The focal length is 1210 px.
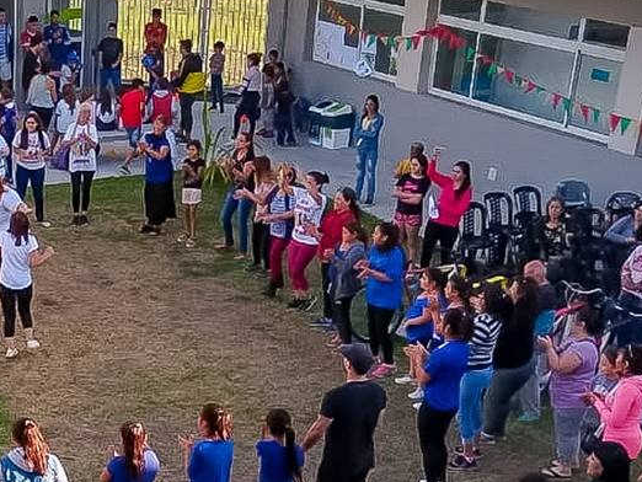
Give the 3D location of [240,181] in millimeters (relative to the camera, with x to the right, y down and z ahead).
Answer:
(-865, -639, 12951)

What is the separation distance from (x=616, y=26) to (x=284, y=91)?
5.42 metres

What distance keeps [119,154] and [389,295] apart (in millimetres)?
7838

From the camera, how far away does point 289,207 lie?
461 inches

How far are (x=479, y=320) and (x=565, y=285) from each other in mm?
2486

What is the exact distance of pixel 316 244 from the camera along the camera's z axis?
11393mm

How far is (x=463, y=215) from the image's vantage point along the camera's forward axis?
1262cm

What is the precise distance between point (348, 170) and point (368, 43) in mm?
2128

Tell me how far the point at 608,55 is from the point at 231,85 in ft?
29.1

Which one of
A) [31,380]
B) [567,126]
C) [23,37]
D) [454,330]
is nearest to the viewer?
[454,330]

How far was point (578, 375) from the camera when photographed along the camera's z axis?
8534mm

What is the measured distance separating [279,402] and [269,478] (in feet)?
9.97

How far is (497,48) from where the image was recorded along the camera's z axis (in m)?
16.2

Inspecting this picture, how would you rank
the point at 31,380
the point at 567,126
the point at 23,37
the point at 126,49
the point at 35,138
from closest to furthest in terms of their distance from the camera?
the point at 31,380, the point at 35,138, the point at 567,126, the point at 23,37, the point at 126,49

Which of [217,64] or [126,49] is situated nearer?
[217,64]

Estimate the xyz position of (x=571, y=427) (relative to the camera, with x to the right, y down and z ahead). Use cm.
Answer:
(179, 134, 885)

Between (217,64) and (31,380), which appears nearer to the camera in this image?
(31,380)

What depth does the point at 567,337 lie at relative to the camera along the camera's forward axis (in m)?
8.61

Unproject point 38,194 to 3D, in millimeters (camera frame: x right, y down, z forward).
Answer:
(-3150, -517, 13329)

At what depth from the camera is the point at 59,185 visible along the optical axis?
50.8ft

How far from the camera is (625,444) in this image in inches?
294

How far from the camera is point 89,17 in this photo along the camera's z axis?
1919 cm

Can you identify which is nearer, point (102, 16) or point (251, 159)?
point (251, 159)
